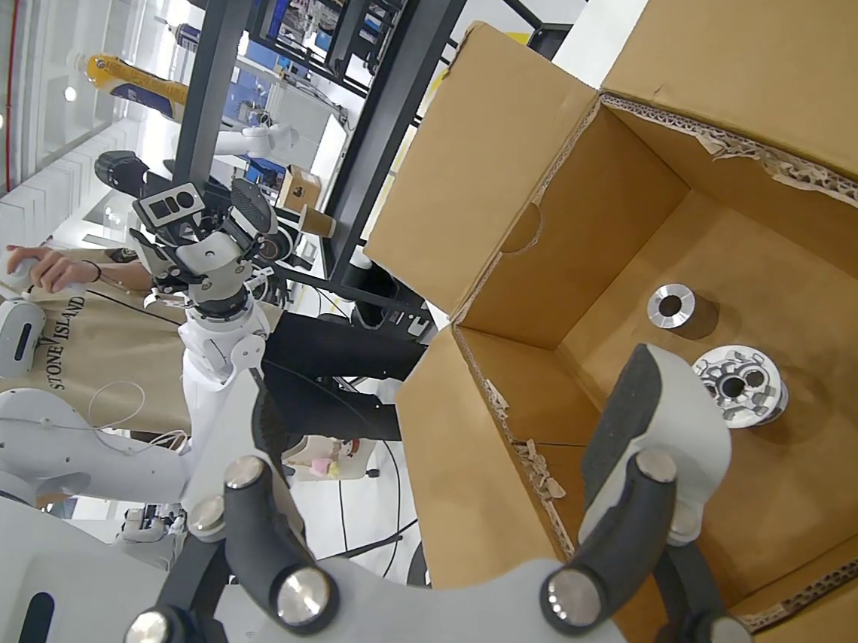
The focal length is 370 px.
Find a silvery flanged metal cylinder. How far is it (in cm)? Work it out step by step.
Location: (676, 309)
Edge pixels: (649, 298), (716, 323)
Size in pixels = sqrt((716 - 649)**2 + (323 - 298)**2) = 72 px
Actual size ~ 6.1 cm
Distance = focal length * actual size / size in pixels = 370 * 6.1 / 72 = 31.3 cm
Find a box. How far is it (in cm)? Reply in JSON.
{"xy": [783, 184], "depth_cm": 17.7}
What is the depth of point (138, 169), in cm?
129.1
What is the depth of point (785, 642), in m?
0.134
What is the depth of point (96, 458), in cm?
42.5
